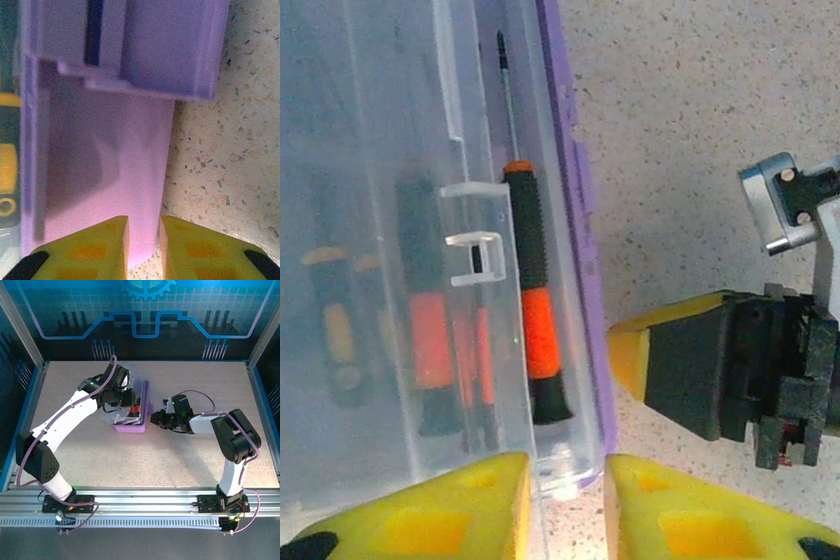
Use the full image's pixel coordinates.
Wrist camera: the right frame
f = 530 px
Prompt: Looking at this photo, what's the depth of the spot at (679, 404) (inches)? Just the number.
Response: 9.0

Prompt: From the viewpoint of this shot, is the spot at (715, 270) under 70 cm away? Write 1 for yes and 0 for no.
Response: 1

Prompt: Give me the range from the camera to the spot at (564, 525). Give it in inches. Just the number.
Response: 11.7

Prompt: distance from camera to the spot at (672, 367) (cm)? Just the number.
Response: 22.9

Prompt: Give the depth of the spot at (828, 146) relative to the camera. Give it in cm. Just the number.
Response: 37.8

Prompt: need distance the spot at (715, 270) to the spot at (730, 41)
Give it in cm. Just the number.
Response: 16.0

